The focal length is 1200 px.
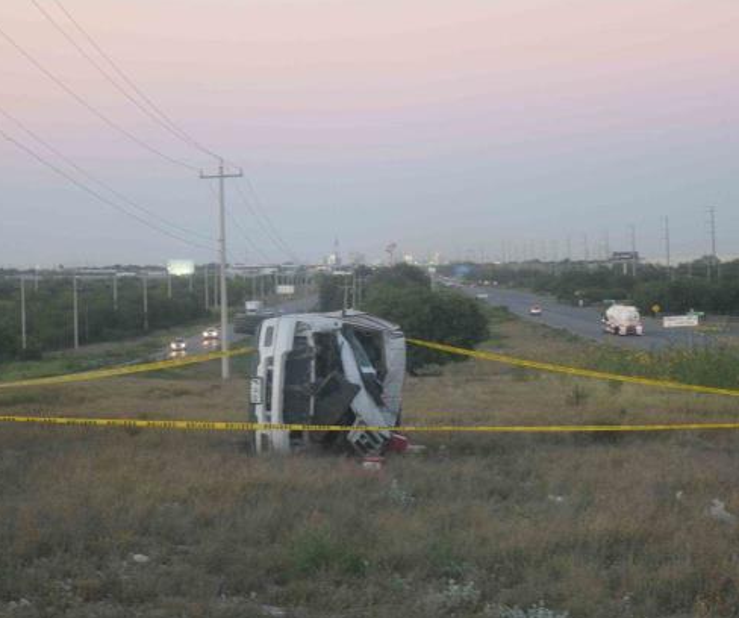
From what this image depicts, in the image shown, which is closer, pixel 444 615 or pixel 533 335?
pixel 444 615

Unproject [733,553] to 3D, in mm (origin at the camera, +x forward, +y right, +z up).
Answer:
(9255, 2804, -1883)

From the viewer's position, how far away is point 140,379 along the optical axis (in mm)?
41290

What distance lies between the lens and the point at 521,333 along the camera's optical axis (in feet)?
253

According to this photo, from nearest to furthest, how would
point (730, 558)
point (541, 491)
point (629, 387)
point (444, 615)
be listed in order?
point (444, 615) < point (730, 558) < point (541, 491) < point (629, 387)

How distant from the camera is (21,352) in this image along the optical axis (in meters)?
66.5

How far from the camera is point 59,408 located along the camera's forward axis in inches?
983

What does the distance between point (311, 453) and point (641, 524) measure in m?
7.10

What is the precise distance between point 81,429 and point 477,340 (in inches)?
1531

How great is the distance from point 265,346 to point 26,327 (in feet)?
209

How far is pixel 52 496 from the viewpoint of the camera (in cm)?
1162

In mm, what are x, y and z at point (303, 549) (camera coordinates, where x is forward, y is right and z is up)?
(9310, -510, -1859)

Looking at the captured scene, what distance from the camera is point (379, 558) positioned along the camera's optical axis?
9.26 m

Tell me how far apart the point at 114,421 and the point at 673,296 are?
6005 centimetres

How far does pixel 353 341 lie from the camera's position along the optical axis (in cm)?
1768

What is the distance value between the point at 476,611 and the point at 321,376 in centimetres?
925

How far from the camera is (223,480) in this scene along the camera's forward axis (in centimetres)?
1272

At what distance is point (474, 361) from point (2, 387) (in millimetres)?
34772

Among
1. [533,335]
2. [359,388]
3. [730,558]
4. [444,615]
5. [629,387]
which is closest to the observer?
[444,615]

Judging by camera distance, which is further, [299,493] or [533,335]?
[533,335]

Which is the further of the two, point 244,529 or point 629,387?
point 629,387

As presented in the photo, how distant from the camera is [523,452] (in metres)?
17.1

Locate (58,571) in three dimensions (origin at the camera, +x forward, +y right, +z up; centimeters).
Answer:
(879, -227, -192)
